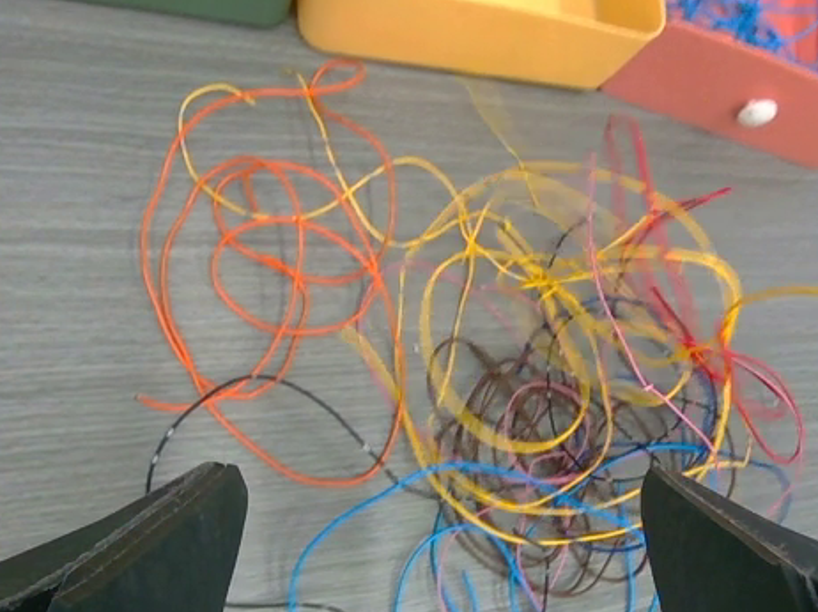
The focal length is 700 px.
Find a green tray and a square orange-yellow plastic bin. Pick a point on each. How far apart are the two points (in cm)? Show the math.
Green tray: pixel (245, 0), depth: about 31.9 cm
Square orange-yellow plastic bin: pixel (544, 29), depth: about 34.2 cm
Gap in the image plane: about 14.1 cm
Depth gap = 34.2 - 31.9 = 2.3 cm
Straight-line distance = sqrt(gap in the image plane^2 + depth gap^2) = sqrt(14.1^2 + 2.3^2) = 14.3 cm
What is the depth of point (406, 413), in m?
0.340
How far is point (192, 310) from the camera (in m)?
0.310
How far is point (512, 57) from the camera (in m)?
0.366
